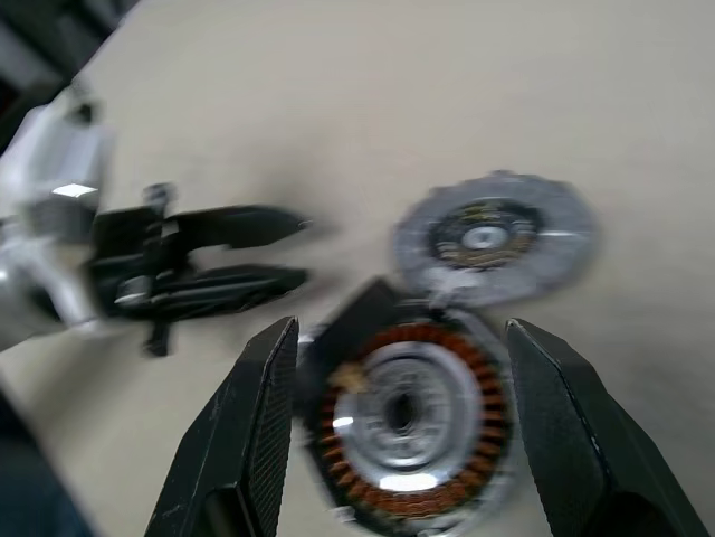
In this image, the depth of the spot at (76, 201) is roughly 7.1 inches.
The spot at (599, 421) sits 2.8 inches from the camera.
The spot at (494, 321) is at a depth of 7.0 inches.
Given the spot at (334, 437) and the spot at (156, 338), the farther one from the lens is the spot at (156, 338).
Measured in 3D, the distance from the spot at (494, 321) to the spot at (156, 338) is 6.2 inches.
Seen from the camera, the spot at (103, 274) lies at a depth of 8.0 inches.
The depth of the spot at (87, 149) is 7.2 inches.
